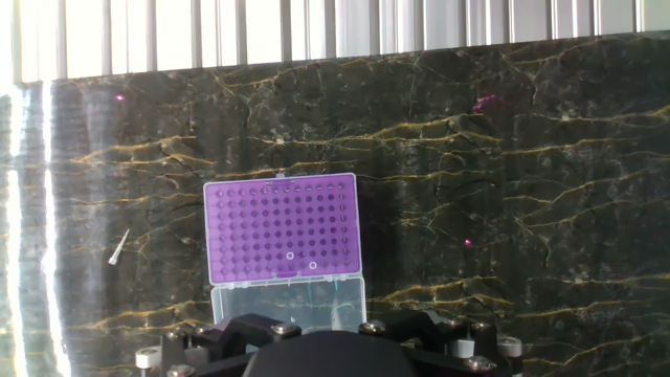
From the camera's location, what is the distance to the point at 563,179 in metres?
0.418

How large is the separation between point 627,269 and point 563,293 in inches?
2.37

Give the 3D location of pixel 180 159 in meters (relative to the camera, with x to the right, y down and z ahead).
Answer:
(-0.137, -0.021, 0.412)

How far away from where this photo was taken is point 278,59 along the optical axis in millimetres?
416

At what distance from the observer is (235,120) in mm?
413

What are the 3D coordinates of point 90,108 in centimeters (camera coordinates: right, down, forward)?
(-21.4, -6.5, 41.0)

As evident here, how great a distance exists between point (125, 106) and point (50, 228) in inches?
4.86

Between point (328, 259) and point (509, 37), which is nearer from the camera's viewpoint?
point (328, 259)

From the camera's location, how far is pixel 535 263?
41.7 centimetres

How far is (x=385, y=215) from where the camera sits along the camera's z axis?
41.5 centimetres

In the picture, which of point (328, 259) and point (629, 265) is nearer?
point (328, 259)

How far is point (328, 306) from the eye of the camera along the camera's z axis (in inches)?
16.17

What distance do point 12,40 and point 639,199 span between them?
22.27 inches

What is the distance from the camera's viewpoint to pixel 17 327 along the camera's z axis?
0.410 metres

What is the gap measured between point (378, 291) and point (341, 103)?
0.169 meters

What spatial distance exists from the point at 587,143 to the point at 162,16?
1.274ft

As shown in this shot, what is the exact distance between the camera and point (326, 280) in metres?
0.372

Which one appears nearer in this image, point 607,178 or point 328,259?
point 328,259

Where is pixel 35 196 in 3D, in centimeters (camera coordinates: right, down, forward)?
(-26.1, 1.1, 40.9)

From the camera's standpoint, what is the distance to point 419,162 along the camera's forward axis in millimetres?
416

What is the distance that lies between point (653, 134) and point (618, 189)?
2.28 inches
